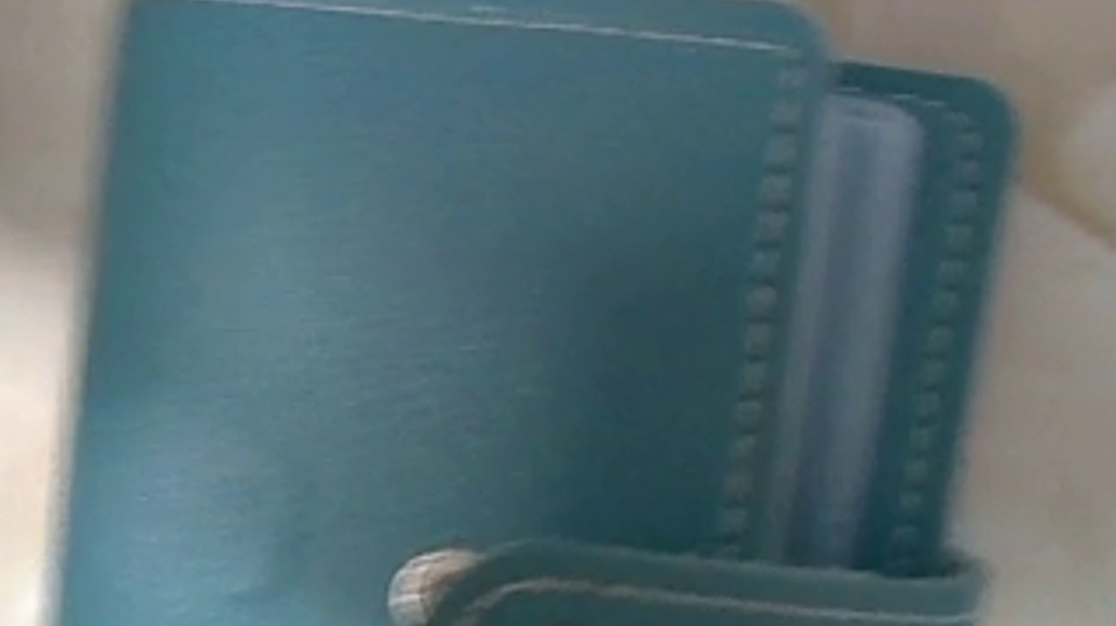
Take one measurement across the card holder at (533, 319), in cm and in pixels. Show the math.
True size ≈ 7.8 cm
Opposite edges: (72, 474), (945, 537)
Size in pixels = sqrt((945 - 72)^2 + (537 - 474)^2) = 875 px
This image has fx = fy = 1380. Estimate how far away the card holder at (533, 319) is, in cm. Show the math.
Distance from the camera = focal length * true size / size in pixels = 1380 * 7.8 / 875 = 12.3 cm
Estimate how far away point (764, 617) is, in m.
0.108
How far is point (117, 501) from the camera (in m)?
0.124
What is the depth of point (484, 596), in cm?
10.5
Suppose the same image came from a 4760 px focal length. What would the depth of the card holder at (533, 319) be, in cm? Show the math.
Distance from the camera = focal length * true size / size in pixels = 4760 * 7.8 / 875 = 42.4 cm
